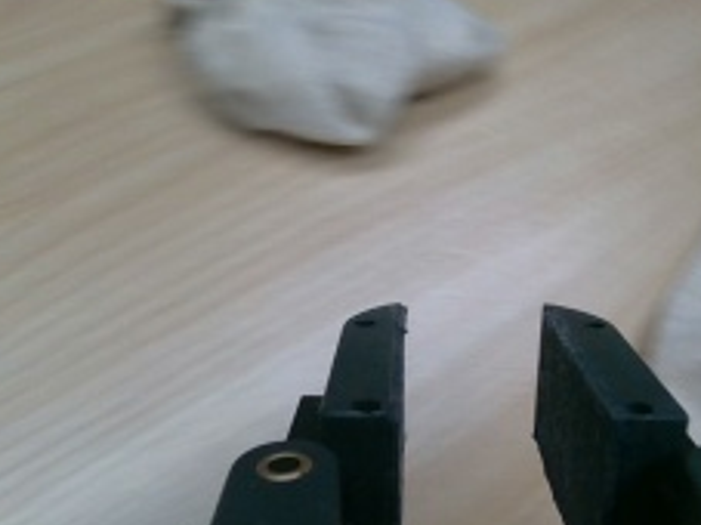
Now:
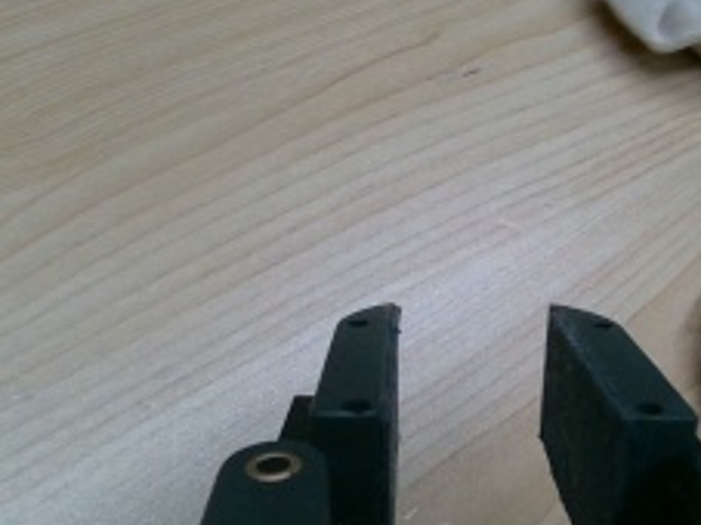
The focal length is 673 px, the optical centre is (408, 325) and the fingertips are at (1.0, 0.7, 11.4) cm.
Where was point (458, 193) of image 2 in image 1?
[411, 222]
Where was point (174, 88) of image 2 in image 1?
[134, 125]
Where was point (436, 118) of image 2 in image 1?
[394, 147]
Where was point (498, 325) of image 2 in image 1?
[458, 349]
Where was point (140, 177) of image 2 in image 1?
[101, 215]
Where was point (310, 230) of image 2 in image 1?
[265, 263]
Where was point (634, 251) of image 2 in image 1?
[588, 277]
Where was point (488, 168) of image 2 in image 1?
[442, 196]
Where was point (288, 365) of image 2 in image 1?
[246, 397]
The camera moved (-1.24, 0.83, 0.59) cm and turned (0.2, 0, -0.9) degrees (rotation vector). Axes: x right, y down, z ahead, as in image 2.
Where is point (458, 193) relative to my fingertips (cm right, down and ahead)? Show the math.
Match in image 1: (411, 222)
Lens distortion: small
Corrected for the turn = (411, 222) rotated by (-0.2, 0, 0.9) degrees = (413, 224)
Disparity in x = 413 - 458 = -45 px
Pixels from centre = 413 - 408 = 5 px
Depth = (focal length * move right - pixels from centre * move ahead) / disparity = (673 * (-1.24) - 5 * 0.59) / (-45) = (-834.52 - 2.95) / (-45) = -837.47 / (-45) = 18.6 cm
Right of the camera = (x - centre x) * depth / focal length = (458 - 408) * 18.6 / 673 = 1.4 cm
Down from the camera = (y - centre y) * depth / focal length = (193 - 325) * 18.6 / 673 = -3.6 cm
From the fingertips = (right, down, depth) - fingertips = (1.4, -3.6, 18.6) - (1.0, 0.7, 11.4) = (0.4, -4.3, 7.2) cm
Would closing now pinch that exact spot? no
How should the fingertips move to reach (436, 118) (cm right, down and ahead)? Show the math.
Match in image 1: (394, 147)
Lens distortion: small
Corrected for the turn = (394, 147) rotated by (-0.2, 0, 0.9) degrees = (397, 149)
Disparity in x = 397 - 436 = -39 px
Pixels from centre = 397 - 408 = -11 px
Depth = (focal length * move right - pixels from centre * move ahead) / disparity = (673 * (-1.24) - (-11) * 0.59) / (-39) = (-834.52 - (-6.49)) / (-39) = -828.03 / (-39) = 21.2 cm
Right of the camera = (x - centre x) * depth / focal length = (436 - 408) * 21.2 / 673 = 0.9 cm
Down from the camera = (y - centre y) * depth / focal length = (118 - 325) * 21.2 / 673 = -6.5 cm
From the fingertips = (right, down, depth) - fingertips = (0.9, -6.5, 21.2) - (1.0, 0.7, 11.4) = (-0.1, -7.2, 9.8) cm
Would closing now pinch that exact spot? no
